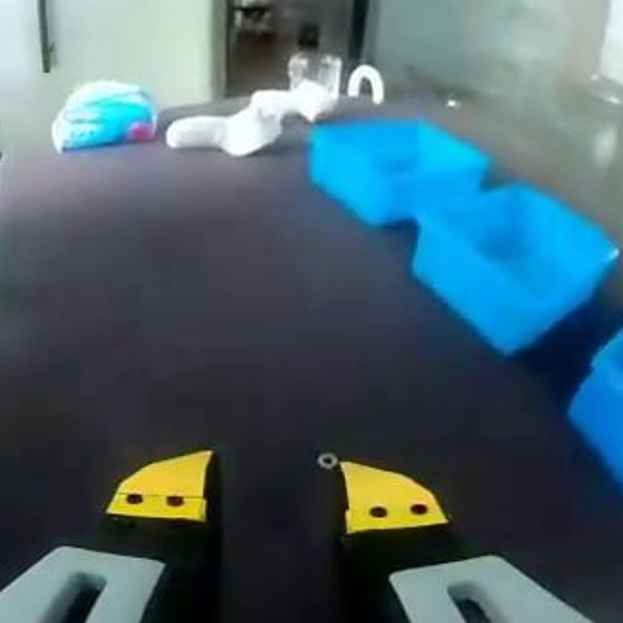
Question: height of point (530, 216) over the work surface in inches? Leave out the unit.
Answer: 1.0

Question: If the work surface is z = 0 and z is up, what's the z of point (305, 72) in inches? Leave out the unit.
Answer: 2.2

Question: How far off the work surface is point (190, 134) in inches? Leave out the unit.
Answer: 0.8

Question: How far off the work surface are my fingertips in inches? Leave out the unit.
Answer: 2.6

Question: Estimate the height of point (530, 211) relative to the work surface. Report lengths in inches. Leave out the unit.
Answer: 1.2

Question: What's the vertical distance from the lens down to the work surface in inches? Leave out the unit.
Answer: 7.4

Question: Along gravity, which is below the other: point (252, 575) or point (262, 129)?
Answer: point (252, 575)

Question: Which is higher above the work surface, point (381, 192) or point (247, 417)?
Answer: point (381, 192)

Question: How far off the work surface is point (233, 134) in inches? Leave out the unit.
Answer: 0.8

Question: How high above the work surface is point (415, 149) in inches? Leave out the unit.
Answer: 0.8

